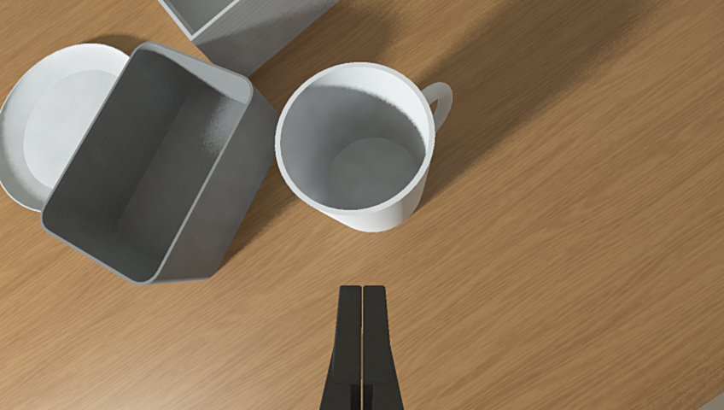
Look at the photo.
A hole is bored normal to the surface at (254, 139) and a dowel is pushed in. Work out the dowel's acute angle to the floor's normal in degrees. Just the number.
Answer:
90
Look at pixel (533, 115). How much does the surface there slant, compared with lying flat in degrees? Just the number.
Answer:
0
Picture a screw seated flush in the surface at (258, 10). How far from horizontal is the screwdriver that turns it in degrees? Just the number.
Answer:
0
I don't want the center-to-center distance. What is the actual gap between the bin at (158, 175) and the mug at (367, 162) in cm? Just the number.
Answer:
5.3
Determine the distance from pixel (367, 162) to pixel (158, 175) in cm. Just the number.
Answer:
21.4
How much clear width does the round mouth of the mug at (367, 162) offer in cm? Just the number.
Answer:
8.8
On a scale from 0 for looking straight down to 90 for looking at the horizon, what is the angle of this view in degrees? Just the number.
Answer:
13
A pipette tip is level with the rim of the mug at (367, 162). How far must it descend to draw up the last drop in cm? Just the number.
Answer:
10.8
